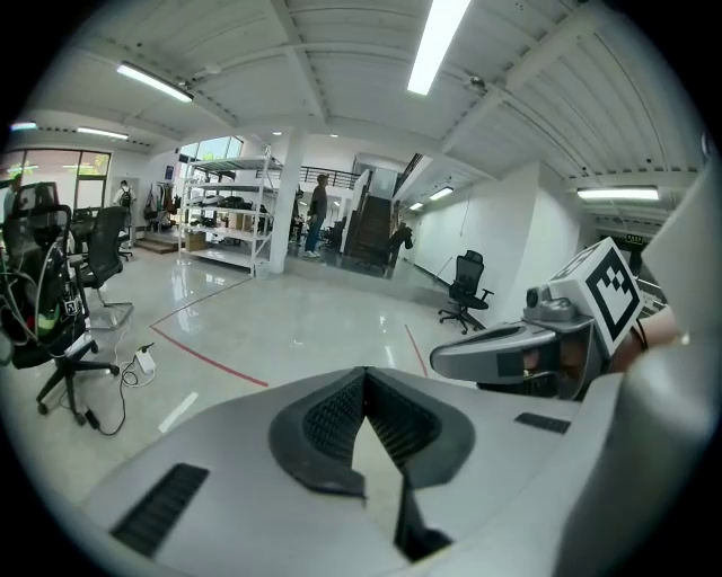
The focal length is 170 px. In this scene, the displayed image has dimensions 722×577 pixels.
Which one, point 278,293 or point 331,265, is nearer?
point 278,293

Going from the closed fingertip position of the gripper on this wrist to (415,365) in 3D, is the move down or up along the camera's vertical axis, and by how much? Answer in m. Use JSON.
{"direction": "down", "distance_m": 0.639}

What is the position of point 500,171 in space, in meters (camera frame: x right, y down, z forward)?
(2.516, -2.103, 2.220)

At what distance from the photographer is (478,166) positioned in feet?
7.48

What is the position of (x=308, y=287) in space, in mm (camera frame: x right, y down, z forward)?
(-827, 16, 2554)

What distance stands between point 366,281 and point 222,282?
2.26 meters

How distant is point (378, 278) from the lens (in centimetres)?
297.8

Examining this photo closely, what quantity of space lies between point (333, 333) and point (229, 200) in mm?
2824

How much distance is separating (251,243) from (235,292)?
2.20m

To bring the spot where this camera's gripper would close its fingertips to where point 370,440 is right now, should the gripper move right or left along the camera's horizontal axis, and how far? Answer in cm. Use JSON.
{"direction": "right", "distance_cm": 3.6}

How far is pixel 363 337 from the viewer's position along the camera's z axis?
64.37 inches

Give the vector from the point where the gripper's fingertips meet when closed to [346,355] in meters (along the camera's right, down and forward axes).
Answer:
(-0.133, 0.512, 1.223)

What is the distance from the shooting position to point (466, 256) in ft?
7.90

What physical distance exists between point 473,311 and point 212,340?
3.56m

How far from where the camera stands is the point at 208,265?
2.39m

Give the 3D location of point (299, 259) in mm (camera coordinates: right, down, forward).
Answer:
(-1158, -504, 3017)

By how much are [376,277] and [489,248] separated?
211.0cm

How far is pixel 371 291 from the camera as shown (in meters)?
3.03

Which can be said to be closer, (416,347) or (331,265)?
(416,347)

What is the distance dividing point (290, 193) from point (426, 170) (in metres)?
2.70

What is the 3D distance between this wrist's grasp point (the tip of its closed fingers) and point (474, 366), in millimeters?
83

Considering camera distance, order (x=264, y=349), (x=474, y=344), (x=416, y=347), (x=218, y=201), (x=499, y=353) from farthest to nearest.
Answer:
(x=218, y=201) > (x=416, y=347) > (x=264, y=349) > (x=474, y=344) > (x=499, y=353)

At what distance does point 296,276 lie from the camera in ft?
9.56

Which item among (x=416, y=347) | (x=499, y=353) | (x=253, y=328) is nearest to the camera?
(x=499, y=353)

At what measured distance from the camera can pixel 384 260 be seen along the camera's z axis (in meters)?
3.71

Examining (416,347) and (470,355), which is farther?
(416,347)

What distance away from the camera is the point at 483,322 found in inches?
94.36
